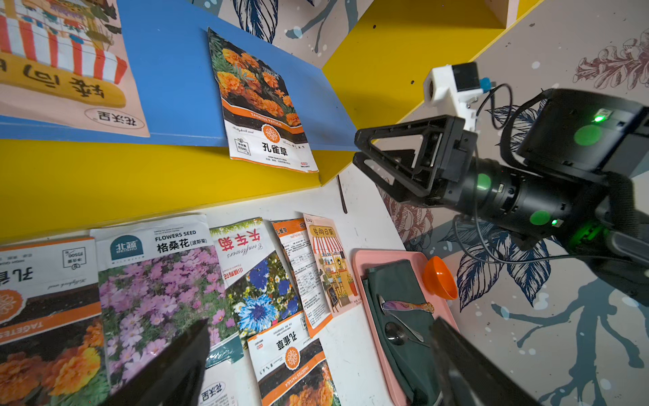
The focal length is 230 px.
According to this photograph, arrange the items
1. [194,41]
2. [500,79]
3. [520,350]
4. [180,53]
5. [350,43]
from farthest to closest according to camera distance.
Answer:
[500,79]
[520,350]
[350,43]
[194,41]
[180,53]

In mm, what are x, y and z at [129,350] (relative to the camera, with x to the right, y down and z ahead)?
(-172, 128, 206)

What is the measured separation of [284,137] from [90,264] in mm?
223

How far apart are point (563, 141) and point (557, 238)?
80 millimetres

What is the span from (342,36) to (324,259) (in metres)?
0.54

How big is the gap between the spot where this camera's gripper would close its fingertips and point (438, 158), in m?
0.16

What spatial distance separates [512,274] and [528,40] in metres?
0.56

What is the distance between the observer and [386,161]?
21.2 centimetres

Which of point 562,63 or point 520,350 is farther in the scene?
point 520,350

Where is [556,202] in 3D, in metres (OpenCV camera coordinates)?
(0.208, 0.004, 0.200)

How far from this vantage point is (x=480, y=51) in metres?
0.34

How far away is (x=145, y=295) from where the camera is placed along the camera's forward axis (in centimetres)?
23.1

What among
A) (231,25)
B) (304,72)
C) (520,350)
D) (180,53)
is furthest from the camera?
(520,350)

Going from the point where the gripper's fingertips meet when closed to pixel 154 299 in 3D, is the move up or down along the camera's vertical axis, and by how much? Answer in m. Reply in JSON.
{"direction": "down", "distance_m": 0.047}

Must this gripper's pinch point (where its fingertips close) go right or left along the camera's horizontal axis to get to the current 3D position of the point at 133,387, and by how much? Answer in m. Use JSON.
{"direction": "left", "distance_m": 0.051}

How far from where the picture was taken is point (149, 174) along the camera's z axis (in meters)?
0.29

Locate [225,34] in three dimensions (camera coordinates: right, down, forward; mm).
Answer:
(-126, -204, 303)

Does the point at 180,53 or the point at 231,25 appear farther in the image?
the point at 231,25

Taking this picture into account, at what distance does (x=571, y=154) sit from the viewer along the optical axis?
0.598ft

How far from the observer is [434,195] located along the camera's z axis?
208 mm

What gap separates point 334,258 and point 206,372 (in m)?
0.26

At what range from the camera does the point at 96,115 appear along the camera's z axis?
0.14 metres

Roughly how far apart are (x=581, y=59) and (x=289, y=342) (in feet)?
2.68

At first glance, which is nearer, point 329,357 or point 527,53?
point 329,357

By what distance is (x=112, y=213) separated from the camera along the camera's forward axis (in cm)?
24.2

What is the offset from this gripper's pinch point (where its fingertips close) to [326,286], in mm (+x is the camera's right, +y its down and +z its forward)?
(10, 90, 295)

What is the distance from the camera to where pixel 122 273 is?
227mm
